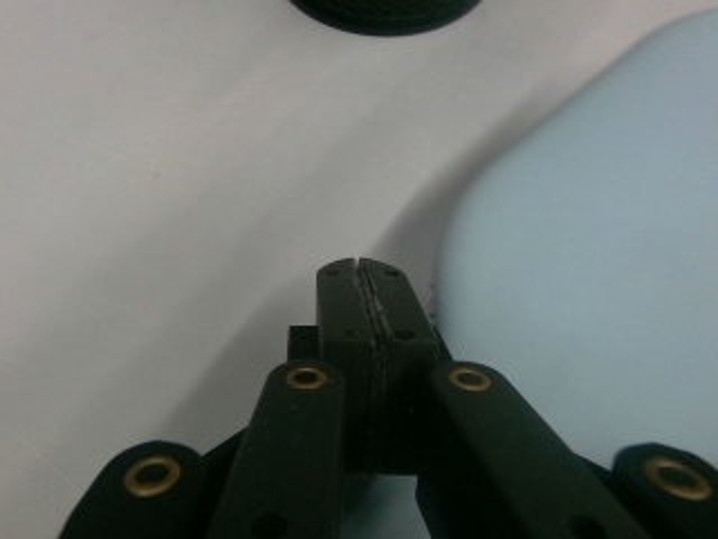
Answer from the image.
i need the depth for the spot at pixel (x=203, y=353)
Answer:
Its depth is about 4.8 in.
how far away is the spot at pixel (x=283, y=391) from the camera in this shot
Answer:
It's 2.7 in away.
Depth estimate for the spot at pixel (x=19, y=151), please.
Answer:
Close to 5.6 in.
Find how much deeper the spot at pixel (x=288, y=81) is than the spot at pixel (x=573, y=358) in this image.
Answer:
The spot at pixel (x=288, y=81) is 2.4 in farther back.
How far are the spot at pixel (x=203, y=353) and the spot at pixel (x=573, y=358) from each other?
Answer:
Around 3.4 in.
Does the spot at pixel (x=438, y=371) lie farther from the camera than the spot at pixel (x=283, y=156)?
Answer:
no
